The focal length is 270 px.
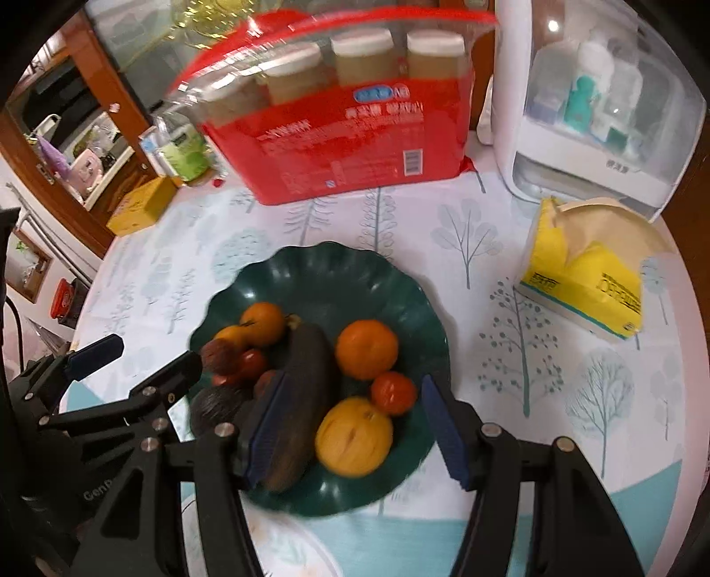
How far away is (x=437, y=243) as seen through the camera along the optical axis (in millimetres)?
264

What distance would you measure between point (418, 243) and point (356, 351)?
139 mm

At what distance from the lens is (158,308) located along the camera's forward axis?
0.996 ft

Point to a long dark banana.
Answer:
[302,399]

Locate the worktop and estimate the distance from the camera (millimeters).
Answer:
(555, 377), 184 millimeters

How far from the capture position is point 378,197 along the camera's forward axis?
12.12 inches

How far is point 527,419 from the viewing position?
176mm

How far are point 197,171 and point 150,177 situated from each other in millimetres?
1204

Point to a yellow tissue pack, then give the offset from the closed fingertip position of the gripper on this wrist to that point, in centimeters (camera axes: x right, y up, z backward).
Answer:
(585, 283), offset (18.7, 5.4, -3.3)

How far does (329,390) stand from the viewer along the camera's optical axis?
188mm

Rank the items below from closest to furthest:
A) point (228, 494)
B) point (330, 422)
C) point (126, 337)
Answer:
point (228, 494) → point (330, 422) → point (126, 337)

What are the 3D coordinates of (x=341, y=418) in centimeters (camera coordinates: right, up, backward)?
(-0.9, -7.0, -15.9)

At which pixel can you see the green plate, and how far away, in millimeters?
[400, 283], 225 millimeters

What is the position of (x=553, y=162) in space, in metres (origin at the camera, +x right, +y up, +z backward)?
(0.196, 0.142, -0.188)

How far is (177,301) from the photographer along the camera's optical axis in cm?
30.1

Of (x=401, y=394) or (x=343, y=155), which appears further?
(x=343, y=155)

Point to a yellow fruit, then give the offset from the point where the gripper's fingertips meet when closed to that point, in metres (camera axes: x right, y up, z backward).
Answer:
(353, 437), offset (-0.003, -0.043, -0.020)

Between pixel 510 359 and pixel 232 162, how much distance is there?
1.142 feet

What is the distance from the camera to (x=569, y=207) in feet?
0.457

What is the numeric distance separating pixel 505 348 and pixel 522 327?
28 mm

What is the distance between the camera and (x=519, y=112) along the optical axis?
172 millimetres

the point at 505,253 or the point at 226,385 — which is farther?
the point at 505,253
